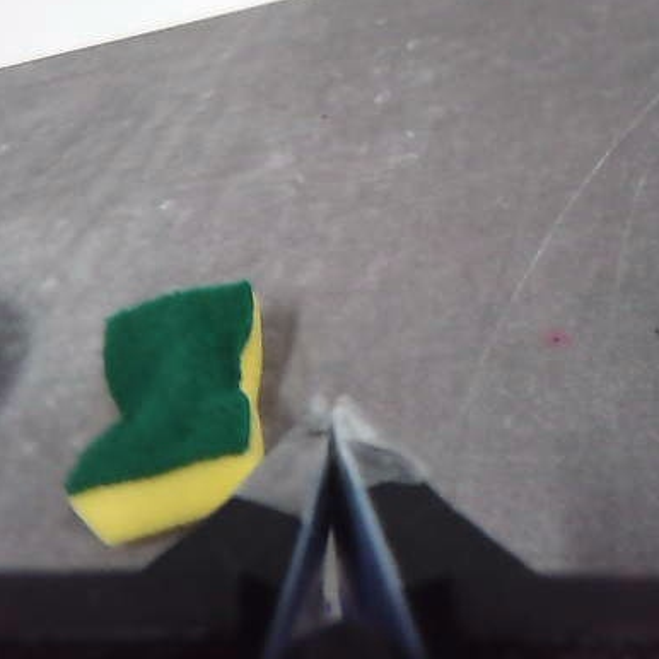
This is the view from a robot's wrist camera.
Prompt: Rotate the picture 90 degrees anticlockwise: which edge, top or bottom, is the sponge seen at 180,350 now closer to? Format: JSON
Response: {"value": "bottom"}

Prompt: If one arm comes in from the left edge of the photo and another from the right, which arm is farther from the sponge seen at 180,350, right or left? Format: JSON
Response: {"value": "right"}

